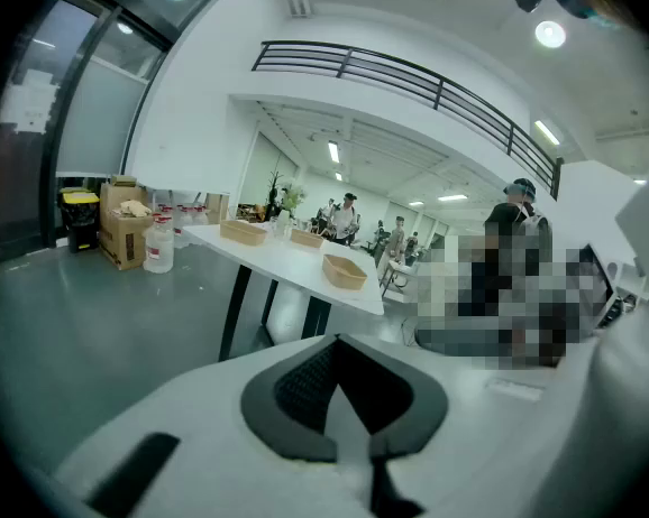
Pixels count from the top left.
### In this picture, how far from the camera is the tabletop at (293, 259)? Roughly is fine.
Looks like 58cm.

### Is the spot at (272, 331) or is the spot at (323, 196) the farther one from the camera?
the spot at (323, 196)

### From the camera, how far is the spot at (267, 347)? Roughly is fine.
I'd estimate 104cm.

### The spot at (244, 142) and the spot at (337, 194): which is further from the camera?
Farther: the spot at (337, 194)

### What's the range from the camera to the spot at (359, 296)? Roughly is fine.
Around 45cm.

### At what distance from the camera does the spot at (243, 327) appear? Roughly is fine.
Roughly 113cm from the viewpoint.

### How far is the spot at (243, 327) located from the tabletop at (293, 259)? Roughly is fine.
About 89cm.

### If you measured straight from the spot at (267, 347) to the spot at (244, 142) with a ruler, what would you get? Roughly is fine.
The distance is about 376cm.

